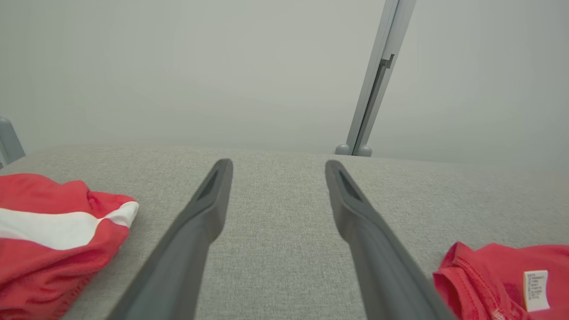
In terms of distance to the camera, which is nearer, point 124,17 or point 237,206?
point 237,206

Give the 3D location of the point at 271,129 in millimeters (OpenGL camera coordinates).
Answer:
(-39, 85, -682)

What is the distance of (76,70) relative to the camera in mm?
572

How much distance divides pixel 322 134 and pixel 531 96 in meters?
0.61

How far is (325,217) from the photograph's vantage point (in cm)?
27.2

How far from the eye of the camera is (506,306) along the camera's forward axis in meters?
0.17

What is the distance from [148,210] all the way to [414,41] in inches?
25.50

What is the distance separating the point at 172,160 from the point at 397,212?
30.8 cm

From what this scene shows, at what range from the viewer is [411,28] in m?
0.55

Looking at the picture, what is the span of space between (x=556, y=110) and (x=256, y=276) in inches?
39.05

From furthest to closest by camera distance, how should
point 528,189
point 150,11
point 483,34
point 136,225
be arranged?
point 483,34, point 150,11, point 528,189, point 136,225

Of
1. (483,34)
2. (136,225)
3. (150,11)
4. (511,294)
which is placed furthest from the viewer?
(483,34)

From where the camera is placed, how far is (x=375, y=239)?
2.67 inches

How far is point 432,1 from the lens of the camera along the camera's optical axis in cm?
52.0

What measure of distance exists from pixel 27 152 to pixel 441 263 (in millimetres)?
1031

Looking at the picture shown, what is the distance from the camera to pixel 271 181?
1.068ft

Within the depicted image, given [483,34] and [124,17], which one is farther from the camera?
[483,34]

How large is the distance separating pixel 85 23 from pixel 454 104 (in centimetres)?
94.4

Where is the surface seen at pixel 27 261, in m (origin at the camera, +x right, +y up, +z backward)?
(-0.153, -0.061, -0.138)

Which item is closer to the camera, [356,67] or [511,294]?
[511,294]

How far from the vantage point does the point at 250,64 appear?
1.915ft

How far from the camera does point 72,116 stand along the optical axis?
2.088ft

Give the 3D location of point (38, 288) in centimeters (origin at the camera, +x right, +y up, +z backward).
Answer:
(-14.6, -7.7, -13.9)
